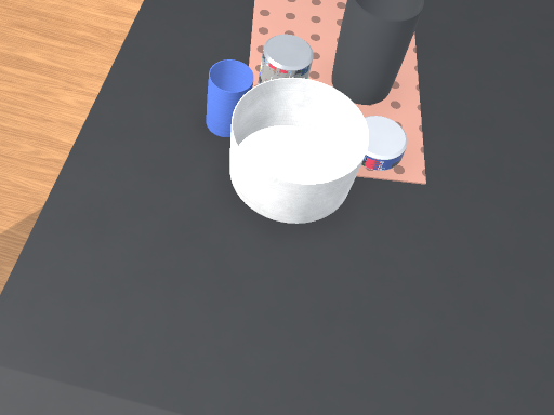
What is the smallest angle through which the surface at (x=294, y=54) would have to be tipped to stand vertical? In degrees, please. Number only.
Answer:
90
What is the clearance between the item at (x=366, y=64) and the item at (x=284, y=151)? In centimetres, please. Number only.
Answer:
8.0
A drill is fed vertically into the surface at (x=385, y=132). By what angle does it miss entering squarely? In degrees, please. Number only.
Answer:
0
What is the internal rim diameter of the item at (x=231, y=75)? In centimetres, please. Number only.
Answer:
6.1
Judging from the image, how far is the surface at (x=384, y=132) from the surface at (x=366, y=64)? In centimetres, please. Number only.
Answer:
10.5
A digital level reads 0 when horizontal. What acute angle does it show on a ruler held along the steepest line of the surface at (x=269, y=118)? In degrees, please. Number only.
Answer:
86
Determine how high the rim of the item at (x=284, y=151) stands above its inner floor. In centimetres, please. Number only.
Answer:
9.7
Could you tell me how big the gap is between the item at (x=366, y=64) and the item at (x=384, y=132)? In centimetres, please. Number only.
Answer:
4.7
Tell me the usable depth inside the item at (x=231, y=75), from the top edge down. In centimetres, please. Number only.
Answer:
9.8
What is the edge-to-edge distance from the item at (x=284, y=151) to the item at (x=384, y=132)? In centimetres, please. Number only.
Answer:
0.9
